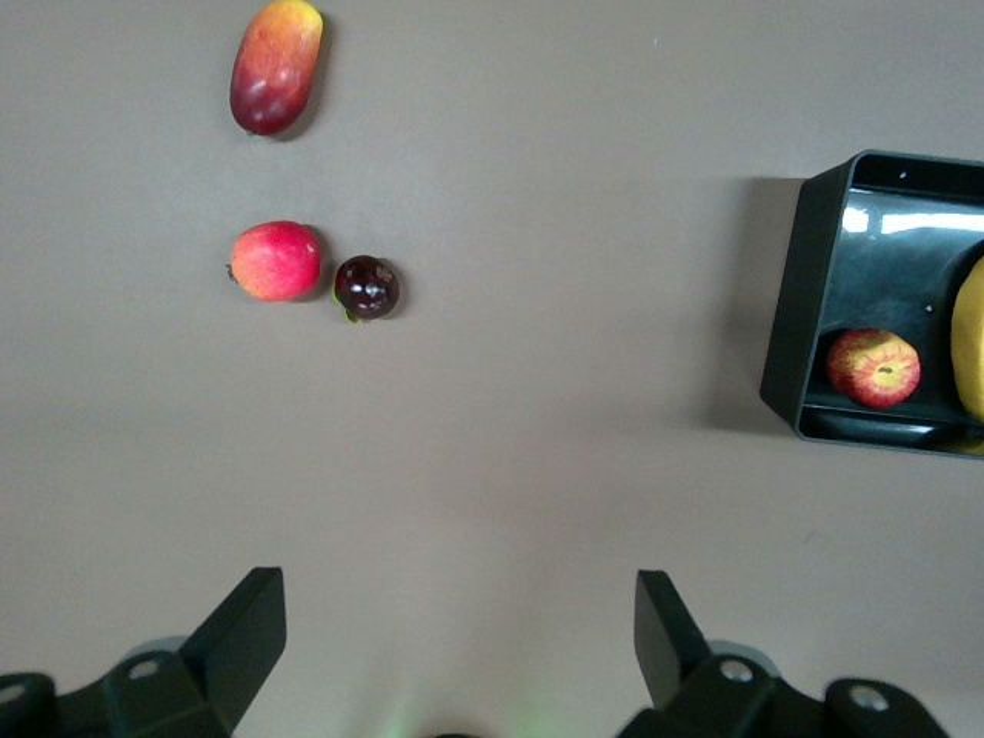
(1) Moving forward 0.2 m along where it's aimed, does the hand stay short of the plain pinkish-red fruit at (274, 265)? True or false?
Solution: true
(2) In which lateral direction, left or right, does the plain pinkish-red fruit at (274, 265) sit relative to the gripper?
Solution: left
